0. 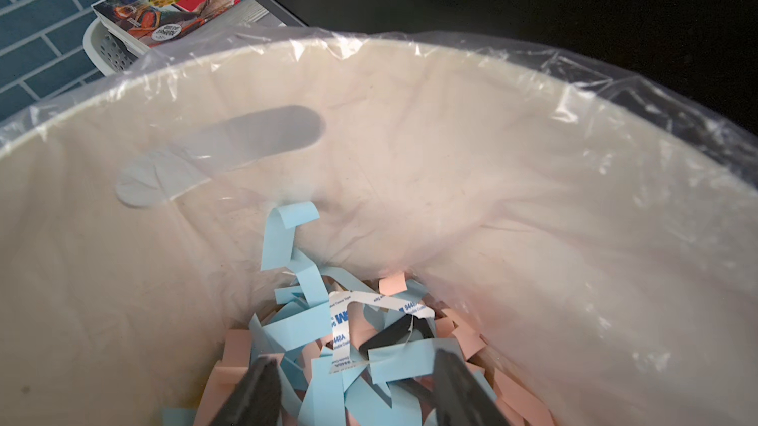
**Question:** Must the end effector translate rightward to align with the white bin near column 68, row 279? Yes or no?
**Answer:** No

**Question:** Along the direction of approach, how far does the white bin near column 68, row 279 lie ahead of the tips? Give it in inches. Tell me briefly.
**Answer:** That'd be 1.5 inches.

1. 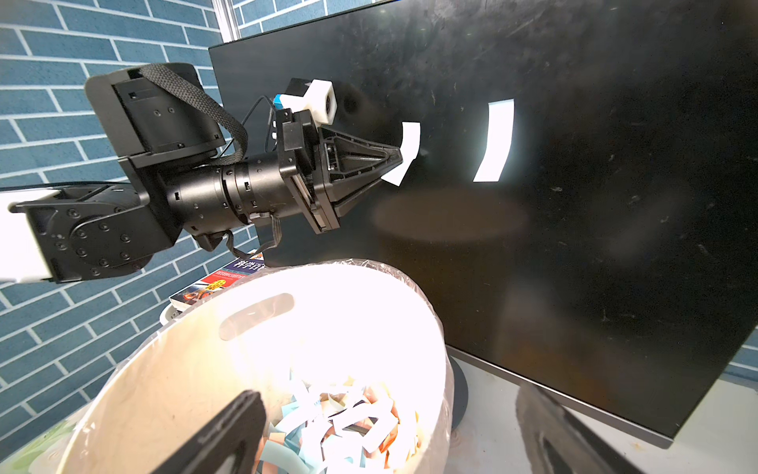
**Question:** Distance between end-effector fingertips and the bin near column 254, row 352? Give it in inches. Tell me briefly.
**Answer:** Estimated at 11.6 inches.

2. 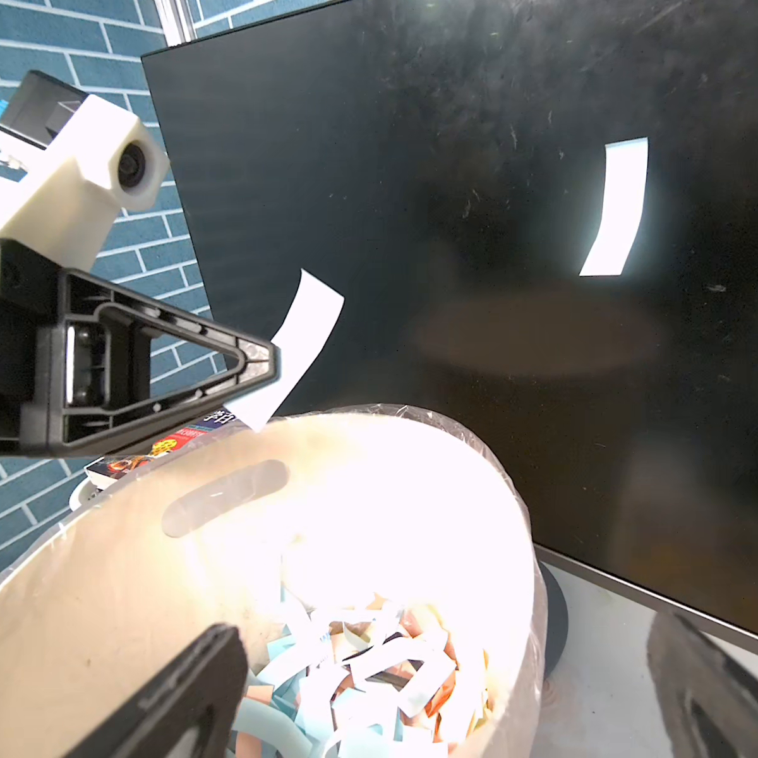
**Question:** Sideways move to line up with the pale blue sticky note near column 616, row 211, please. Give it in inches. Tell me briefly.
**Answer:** About 3.8 inches to the right, I think.

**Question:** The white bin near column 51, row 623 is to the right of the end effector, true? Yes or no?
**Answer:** No

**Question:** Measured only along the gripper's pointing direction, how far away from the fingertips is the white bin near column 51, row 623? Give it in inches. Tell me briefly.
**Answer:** 3.4 inches.

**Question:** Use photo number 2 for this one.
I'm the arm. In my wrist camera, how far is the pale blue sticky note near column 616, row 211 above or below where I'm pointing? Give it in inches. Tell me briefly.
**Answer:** Shift 2.6 inches up to line up.

